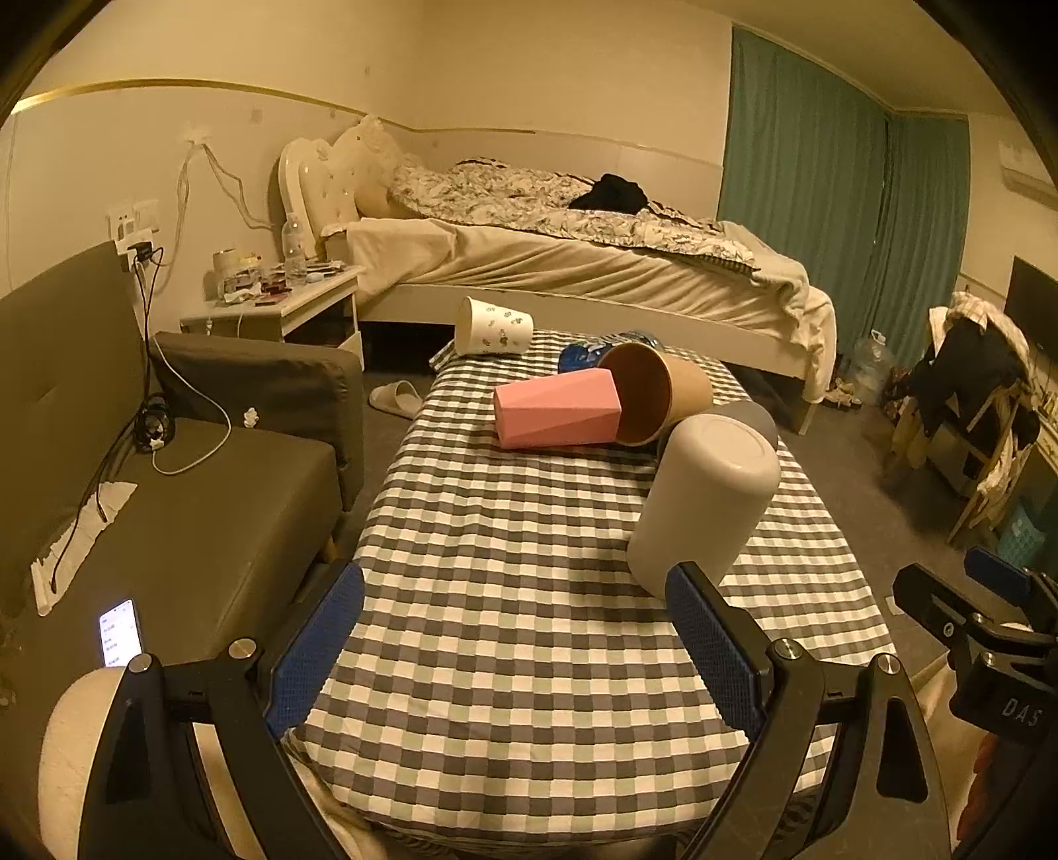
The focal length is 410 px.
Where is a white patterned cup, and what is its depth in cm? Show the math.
Position in the image: (492, 326)
Endpoints: (488, 355), (498, 306)
Span in the image = √((498 − 488)² + (355 − 306)²) = 50 px
Actual span ≈ 5.9 cm
Depth = focal length × actual span ÷ span in the image = 410 × 5.9 ÷ 50 = 48.4 cm
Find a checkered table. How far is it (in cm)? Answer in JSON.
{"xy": [515, 595], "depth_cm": 22.8}
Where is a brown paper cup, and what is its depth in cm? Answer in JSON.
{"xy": [654, 397], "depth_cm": 34.2}
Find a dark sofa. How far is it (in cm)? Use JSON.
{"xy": [164, 502], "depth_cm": 49.1}
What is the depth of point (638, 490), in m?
0.314
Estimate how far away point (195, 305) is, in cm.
84.9
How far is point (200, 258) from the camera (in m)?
0.812
